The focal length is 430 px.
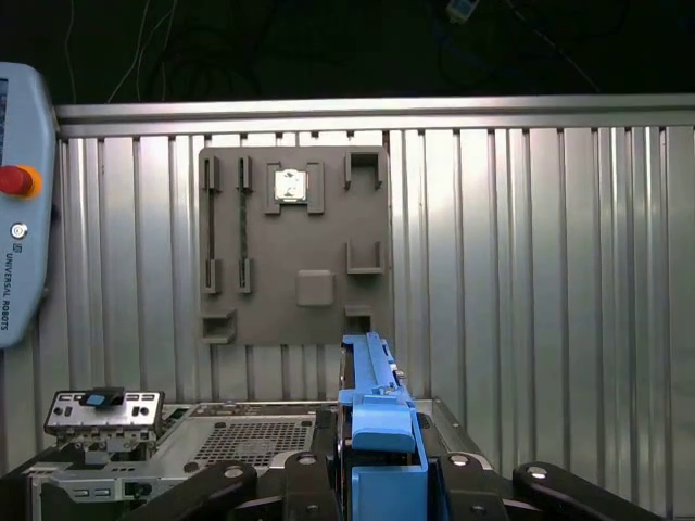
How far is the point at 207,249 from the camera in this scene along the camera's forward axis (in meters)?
0.453

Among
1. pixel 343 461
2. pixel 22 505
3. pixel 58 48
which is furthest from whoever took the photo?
pixel 58 48

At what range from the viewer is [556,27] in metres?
1.319

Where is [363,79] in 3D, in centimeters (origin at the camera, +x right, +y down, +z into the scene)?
(4.7, -57.0, 130.6)

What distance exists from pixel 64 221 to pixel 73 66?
3.673 ft

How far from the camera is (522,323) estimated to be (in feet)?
1.580

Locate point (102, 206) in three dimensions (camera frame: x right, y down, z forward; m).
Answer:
(-0.272, -0.066, 0.472)

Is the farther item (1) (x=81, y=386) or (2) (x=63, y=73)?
(2) (x=63, y=73)

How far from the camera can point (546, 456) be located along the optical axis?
0.483m

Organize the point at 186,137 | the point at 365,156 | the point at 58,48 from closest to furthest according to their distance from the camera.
1. the point at 365,156
2. the point at 186,137
3. the point at 58,48

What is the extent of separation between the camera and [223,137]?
472 millimetres

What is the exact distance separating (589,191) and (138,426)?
1.676 feet

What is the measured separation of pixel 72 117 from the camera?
18.47 inches

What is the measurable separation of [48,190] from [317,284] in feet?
1.045

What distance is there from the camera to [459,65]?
1.315 meters

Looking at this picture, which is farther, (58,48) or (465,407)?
(58,48)

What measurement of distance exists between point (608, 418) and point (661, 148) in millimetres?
315

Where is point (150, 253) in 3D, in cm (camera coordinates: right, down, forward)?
(-21.8, -1.4, 47.3)

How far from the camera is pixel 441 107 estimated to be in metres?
0.479

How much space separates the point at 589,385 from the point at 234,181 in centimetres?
45.8

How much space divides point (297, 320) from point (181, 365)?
0.138m

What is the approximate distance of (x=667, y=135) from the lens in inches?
19.12

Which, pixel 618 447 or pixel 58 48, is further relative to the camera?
pixel 58 48
